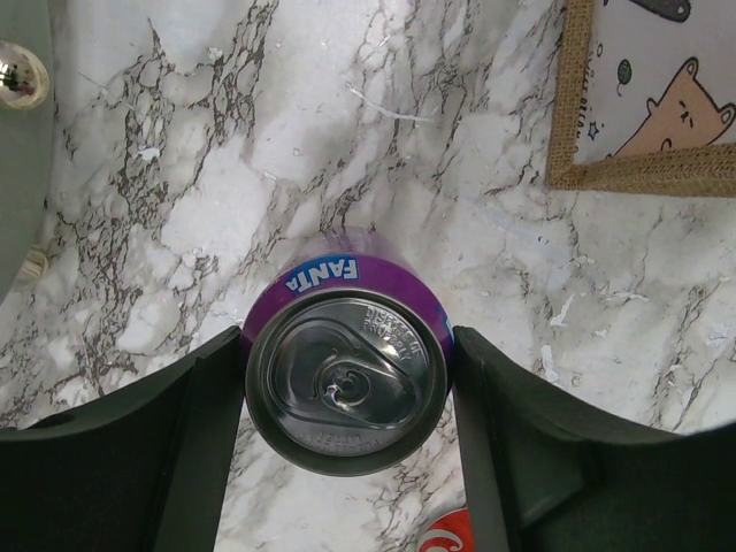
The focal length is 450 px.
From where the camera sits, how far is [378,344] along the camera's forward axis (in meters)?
0.122

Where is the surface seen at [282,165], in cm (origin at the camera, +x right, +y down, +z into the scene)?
(-4.3, -5.6, 21.7)

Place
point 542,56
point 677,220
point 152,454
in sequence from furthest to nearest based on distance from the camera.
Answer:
1. point 677,220
2. point 542,56
3. point 152,454

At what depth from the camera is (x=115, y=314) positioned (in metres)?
0.227

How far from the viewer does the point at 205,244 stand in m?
0.223

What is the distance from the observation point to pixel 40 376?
0.231 m

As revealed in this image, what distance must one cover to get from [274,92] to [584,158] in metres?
0.150

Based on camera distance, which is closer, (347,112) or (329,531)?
(347,112)

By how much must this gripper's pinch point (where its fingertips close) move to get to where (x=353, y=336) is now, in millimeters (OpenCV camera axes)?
(2, -4, -28)

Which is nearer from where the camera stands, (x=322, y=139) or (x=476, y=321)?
(x=322, y=139)

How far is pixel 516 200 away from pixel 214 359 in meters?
0.172

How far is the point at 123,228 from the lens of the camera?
21.8 centimetres

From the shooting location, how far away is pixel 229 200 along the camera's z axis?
0.219 m

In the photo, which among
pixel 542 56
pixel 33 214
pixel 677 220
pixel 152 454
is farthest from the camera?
pixel 677 220

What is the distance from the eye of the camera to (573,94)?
214mm

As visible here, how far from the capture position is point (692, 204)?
234 mm

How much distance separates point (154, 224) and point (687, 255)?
0.908ft

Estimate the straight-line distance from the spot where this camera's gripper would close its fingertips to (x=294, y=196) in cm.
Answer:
9.8

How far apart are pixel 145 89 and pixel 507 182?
0.585ft

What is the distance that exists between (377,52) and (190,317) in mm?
159

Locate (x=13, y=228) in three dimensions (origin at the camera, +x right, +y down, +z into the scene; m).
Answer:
(-0.142, -0.021, 0.176)

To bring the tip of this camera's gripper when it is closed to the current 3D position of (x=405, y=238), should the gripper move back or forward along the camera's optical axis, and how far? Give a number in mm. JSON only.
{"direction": "forward", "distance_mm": 79}

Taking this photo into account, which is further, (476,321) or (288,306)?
(476,321)

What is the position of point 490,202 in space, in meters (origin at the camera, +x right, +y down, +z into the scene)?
(0.060, -0.040, 0.227)

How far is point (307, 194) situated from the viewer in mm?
221

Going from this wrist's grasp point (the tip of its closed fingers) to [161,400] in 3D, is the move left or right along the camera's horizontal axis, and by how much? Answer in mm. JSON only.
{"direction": "left", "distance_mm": 33}

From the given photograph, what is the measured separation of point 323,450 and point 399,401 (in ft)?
0.085
